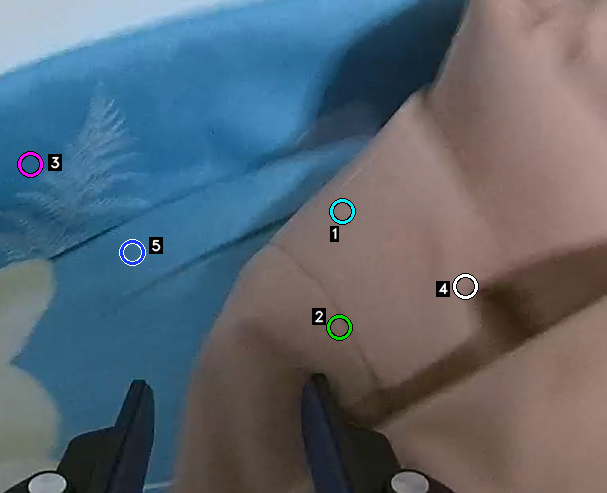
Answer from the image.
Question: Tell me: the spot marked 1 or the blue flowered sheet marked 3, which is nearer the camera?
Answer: the spot marked 1

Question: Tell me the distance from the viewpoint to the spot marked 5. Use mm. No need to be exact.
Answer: roughly 185mm

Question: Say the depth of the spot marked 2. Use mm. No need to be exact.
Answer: roughly 128mm

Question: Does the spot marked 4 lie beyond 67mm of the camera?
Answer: yes

